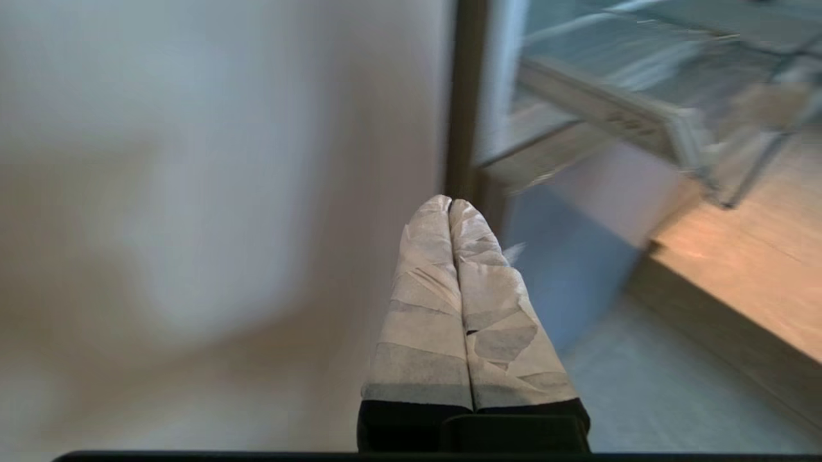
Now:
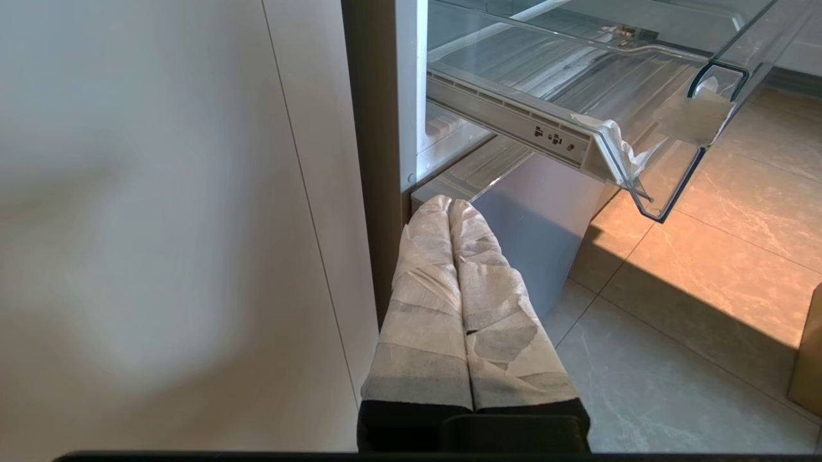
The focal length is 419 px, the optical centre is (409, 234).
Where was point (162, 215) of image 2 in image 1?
[260, 162]
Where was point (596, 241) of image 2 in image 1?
[655, 256]
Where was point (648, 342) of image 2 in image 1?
[703, 367]
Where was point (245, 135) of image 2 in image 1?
[341, 95]
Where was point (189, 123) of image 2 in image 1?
[296, 77]
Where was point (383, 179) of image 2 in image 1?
[455, 158]
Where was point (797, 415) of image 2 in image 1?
out of view
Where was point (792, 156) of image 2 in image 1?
out of view
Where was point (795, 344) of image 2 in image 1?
out of view
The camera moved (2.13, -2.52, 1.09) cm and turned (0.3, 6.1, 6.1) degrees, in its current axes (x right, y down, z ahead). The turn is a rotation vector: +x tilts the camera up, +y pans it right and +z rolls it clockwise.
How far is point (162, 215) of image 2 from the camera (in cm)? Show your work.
Match in image 1: (260, 162)
Lens distortion: small
Corrected for the turn = (260, 162) rotated by (-0.3, -6.1, -6.1) degrees = (201, 180)
Parallax in x = 201 - 162 = 39 px
Pixels from centre = 201 - 409 = -208 px
Depth = (focal length · move right - pixels from centre · move ahead) / parallax = (419 · 2.13 - (-208) · 1.09) / 39 = (892.47 - (-226.72)) / 39 = 1119.19 / 39 = 28.7 cm
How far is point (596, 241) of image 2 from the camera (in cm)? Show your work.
Match in image 1: (655, 256)
Lens distortion: small
Corrected for the turn = (655, 256) rotated by (-0.3, -6.1, -6.1) degrees = (599, 234)
Parallax in y = 234 - 241 = -7 px, too small to triangulate
Depth by eye ≈ 145.0 cm
